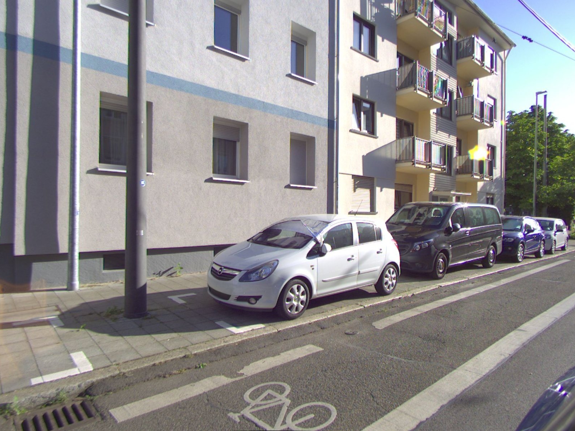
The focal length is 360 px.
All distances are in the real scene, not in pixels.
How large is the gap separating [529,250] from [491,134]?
10.2m

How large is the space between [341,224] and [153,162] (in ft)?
13.6

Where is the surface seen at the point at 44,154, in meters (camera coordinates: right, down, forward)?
(-4.30, -1.04, 6.13)

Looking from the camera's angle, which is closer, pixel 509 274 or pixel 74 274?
pixel 74 274

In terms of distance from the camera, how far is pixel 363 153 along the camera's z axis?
12.8m

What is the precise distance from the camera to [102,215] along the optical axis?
6.80 m

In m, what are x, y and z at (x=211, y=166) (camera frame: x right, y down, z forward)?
(-1.82, -1.12, 8.41)

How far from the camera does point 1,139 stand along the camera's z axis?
5759 mm

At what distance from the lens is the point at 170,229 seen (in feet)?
25.4

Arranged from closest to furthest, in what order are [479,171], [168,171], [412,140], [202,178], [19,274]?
[19,274] < [168,171] < [202,178] < [412,140] < [479,171]

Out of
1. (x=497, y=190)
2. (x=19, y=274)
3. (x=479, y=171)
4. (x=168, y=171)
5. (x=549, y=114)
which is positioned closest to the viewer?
(x=19, y=274)

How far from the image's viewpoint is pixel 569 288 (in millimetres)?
7903

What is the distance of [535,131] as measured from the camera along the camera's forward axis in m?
28.5

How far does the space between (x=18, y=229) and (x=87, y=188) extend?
1.28m

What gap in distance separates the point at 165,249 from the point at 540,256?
45.4ft

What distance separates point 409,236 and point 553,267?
233 inches

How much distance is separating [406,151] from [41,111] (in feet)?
39.2

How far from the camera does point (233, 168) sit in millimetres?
9678

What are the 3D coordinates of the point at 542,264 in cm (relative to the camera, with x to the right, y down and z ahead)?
(840, 154, 1216)

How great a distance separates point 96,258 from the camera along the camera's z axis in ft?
22.4

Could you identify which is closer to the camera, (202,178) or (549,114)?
(202,178)

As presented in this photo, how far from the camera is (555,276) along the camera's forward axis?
9512mm
